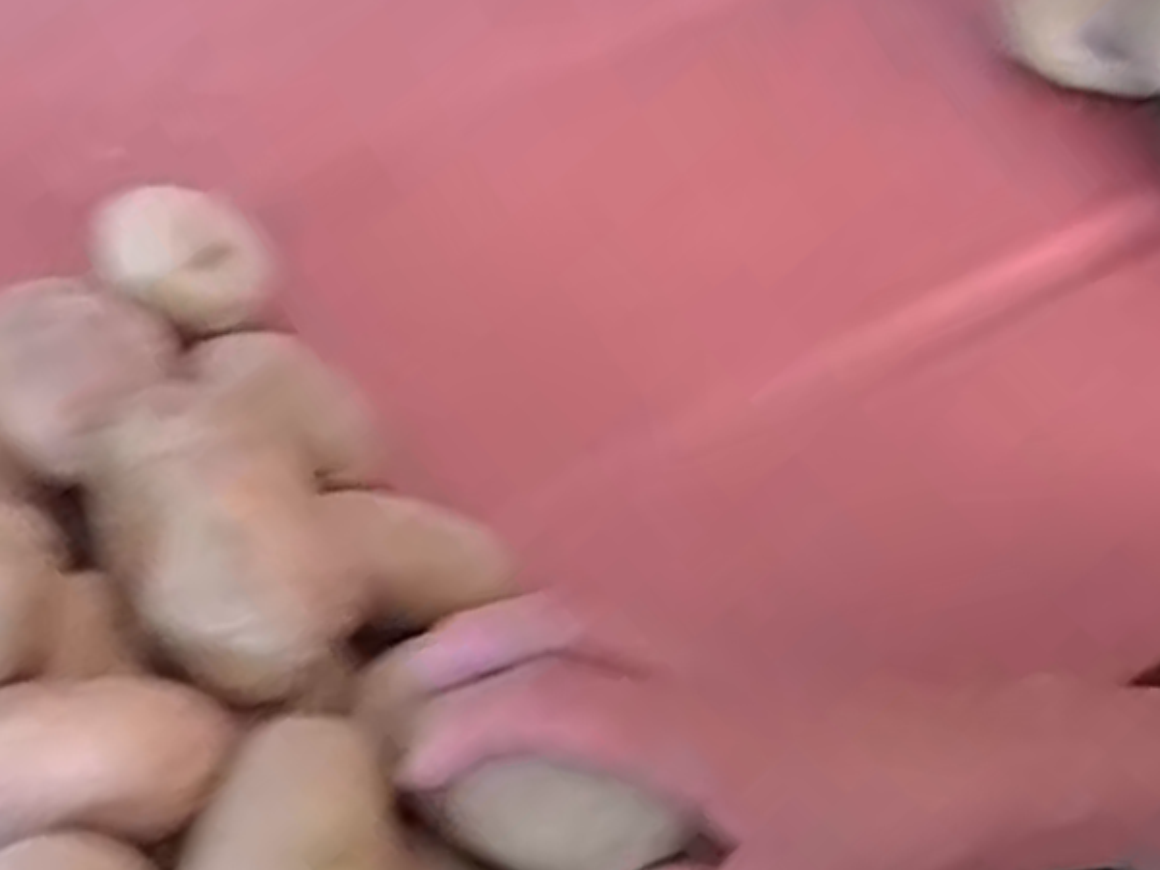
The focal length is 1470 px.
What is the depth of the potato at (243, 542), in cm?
40.7
